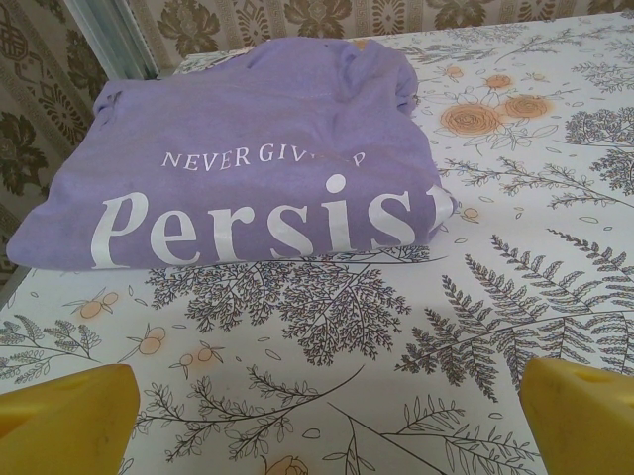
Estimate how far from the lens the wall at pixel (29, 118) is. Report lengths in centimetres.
About 33 cm from the camera.
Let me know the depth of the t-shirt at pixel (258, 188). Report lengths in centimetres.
That's 20 cm.
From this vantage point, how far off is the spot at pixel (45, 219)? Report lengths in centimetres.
Estimated at 22 cm.
